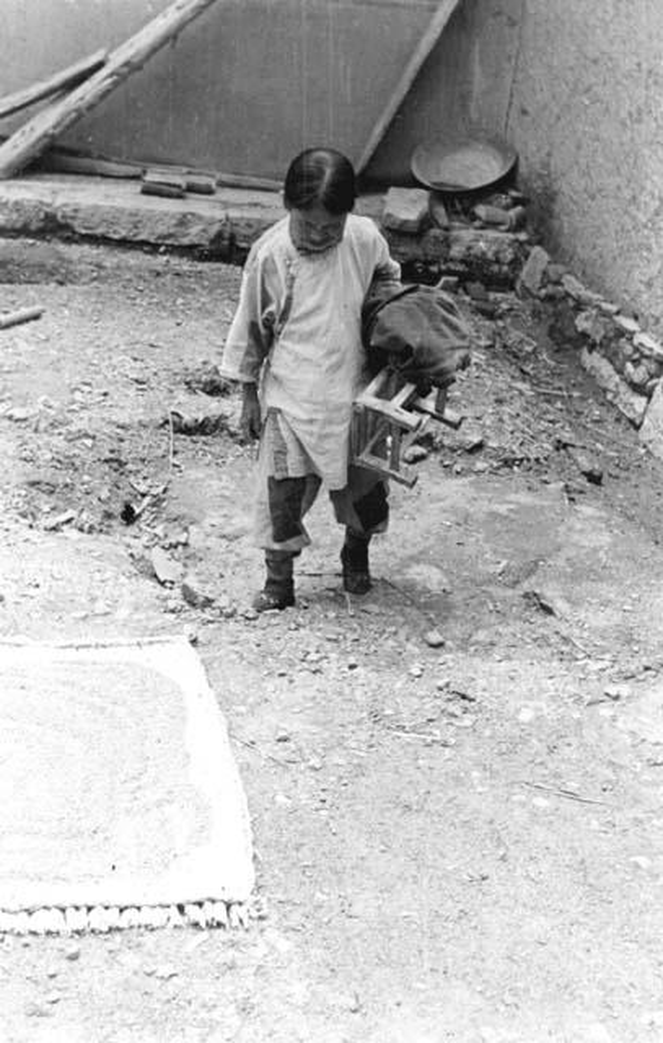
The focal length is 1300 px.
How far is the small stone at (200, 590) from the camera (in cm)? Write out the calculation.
Endpoints: (180, 585), (214, 603)
Physical span ≈ 12.5 cm
Apparent span = √((214 - 180)² + (603 - 585)²) = 38 px
Distance from the camera = focal length · physical span / apparent span = 1300 · 12.5 / 38 = 427.6 cm
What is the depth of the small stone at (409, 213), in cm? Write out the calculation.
Endpoints: (381, 210), (430, 210)
Physical span ≈ 27.8 cm
Apparent span = 430 - 381 = 49 px
Distance from the camera = focal length · physical span / apparent span = 1300 · 27.8 / 49 = 737.6 cm
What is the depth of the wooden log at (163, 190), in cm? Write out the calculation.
Endpoints: (140, 186), (185, 192)
Physical span ≈ 26.8 cm
Apparent span = √((185 - 140)² + (192 - 186)²) = 45 px
Distance from the camera = focal length · physical span / apparent span = 1300 · 26.8 / 45 = 774.2 cm
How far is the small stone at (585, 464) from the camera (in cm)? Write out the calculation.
Endpoints: (570, 447), (602, 484)
Physical span ≈ 21.6 cm
Apparent span = √((602 - 570)² + (484 - 447)²) = 49 px
Distance from the camera = focal length · physical span / apparent span = 1300 · 21.6 / 49 = 573.1 cm
